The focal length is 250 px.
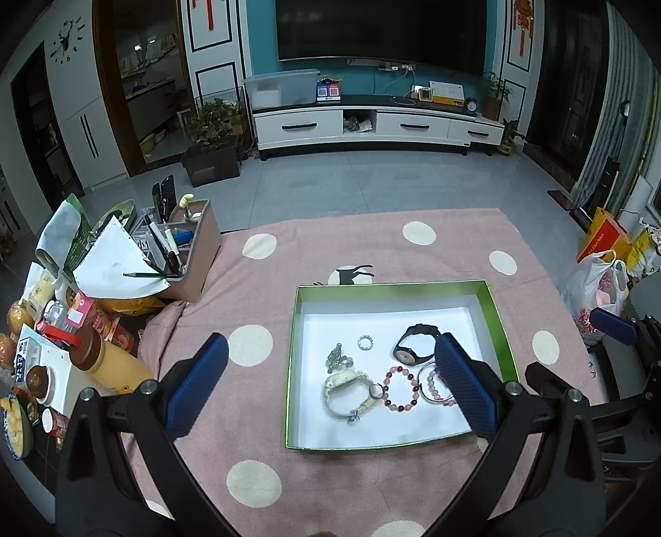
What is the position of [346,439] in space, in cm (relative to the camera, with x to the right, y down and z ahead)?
(2.0, 21.8, 25.5)

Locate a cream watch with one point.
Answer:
(345, 384)

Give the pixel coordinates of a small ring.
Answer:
(365, 343)

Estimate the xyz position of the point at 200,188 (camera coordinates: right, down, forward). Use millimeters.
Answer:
(-883, -495, 1510)

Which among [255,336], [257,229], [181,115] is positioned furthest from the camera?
[181,115]

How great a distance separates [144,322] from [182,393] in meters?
0.414

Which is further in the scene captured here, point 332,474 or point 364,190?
point 364,190

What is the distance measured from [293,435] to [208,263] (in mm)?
341

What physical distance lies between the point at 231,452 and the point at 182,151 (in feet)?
8.670

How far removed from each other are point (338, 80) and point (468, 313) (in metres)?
1.778

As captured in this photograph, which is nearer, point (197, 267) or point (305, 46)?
point (197, 267)

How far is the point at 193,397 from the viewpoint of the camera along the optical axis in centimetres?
7.3

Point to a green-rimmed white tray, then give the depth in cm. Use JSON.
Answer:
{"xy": [294, 351], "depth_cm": 28.1}

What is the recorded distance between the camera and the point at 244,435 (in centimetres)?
25.7

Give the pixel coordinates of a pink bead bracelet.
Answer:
(431,386)

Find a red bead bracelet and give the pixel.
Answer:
(398, 388)

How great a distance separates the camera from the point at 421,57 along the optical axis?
1366 millimetres

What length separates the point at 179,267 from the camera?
37.0cm

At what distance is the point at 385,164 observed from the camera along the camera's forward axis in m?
1.624

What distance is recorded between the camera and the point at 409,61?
4.585 ft

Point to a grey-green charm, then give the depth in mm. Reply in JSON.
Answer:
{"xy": [336, 359], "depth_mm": 315}

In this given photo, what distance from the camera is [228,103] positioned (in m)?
1.497

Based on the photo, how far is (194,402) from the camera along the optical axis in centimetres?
7.3
